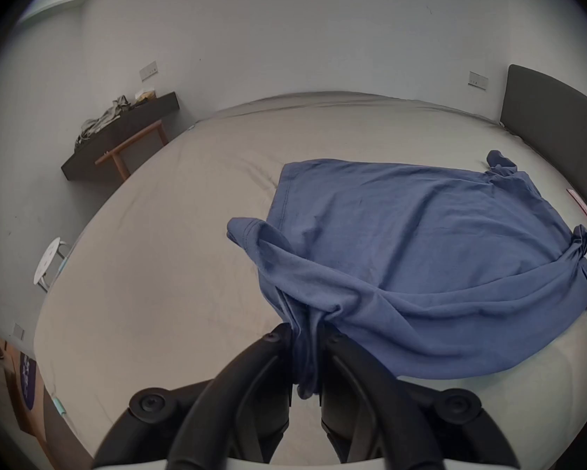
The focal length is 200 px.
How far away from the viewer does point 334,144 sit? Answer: 43.3 cm.
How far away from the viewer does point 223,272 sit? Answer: 22.7 cm.
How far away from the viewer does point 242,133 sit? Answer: 59.9 cm.
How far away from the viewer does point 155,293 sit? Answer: 21.7 cm.
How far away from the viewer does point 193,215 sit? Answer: 31.7 cm.
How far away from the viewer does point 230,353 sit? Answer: 16.1 cm.
